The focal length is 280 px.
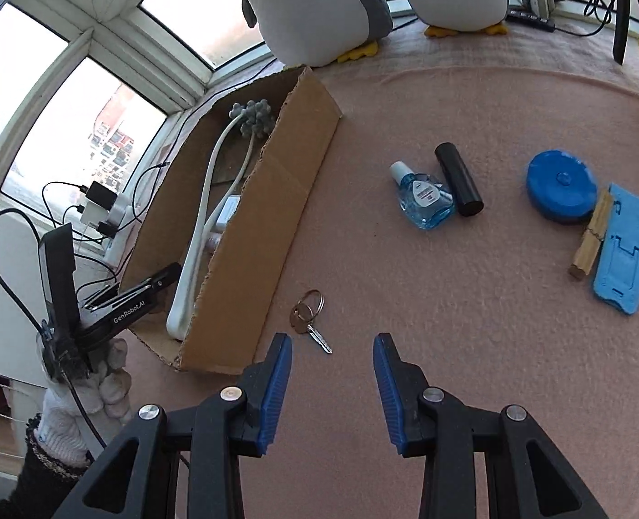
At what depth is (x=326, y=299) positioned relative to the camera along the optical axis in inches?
7.30

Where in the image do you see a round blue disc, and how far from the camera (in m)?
[560, 185], 0.113 m

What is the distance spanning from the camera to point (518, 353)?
4.44 inches

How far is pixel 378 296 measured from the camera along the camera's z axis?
0.548 feet

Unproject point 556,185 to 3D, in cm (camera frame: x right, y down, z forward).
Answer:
(13.5, -4.5, 11.5)

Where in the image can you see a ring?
(311,318)

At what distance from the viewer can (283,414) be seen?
170mm

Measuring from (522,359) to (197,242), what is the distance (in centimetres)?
25.3

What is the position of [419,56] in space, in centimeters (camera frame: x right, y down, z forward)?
(10.5, -22.4, 23.4)

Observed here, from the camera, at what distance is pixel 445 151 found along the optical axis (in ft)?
0.528

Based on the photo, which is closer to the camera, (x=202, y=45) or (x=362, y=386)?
(x=362, y=386)

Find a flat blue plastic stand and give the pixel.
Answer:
[624,249]

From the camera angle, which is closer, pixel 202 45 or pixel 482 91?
pixel 482 91

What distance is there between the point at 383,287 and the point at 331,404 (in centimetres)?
8.0

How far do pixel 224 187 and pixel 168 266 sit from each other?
0.353 feet

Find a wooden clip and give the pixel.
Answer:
[592,239]

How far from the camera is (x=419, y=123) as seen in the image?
198mm

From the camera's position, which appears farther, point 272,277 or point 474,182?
point 272,277

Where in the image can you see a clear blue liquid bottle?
(424,199)

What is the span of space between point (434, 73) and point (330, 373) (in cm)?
27.6

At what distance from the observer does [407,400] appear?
74 millimetres

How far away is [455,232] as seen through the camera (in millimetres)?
155

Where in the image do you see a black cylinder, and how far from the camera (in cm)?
[459,179], 15.0 cm
